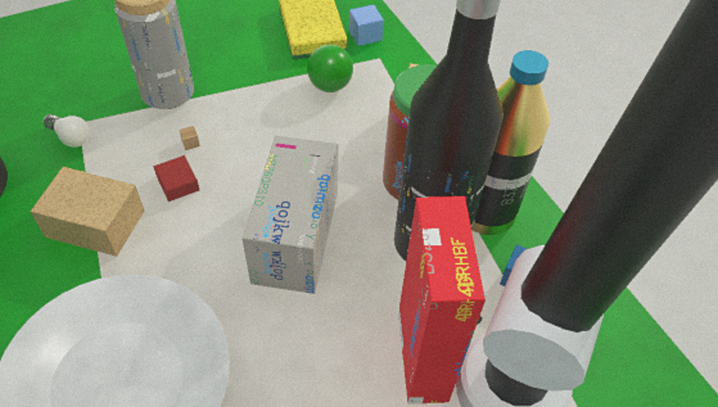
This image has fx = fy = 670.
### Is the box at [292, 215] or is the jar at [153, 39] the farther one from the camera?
the jar

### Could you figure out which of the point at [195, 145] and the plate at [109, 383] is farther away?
the point at [195, 145]

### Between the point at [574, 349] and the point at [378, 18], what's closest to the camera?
the point at [574, 349]

